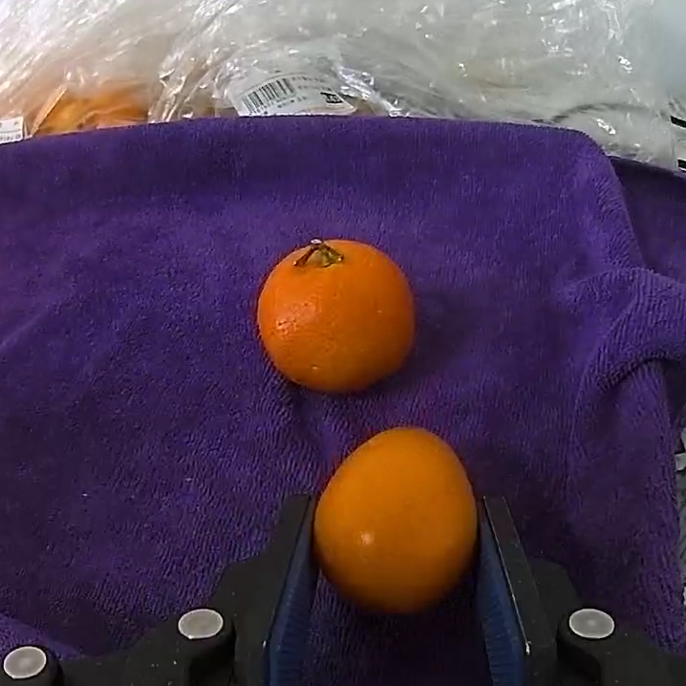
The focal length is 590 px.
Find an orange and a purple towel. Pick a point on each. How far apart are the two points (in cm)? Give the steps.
Orange: at (396, 525), depth: about 10.1 cm
Purple towel: at (89, 435), depth: about 15.5 cm
Difference in the image plane: about 9.0 cm
Depth difference = 15.5 - 10.1 = 5.4 cm
Total distance = sqrt(difference in the image plane^2 + depth difference^2) = sqrt(9.0^2 + 5.4^2) = 10.5 cm
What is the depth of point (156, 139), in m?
0.222
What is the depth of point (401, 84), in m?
0.234
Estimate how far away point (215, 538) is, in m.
0.133
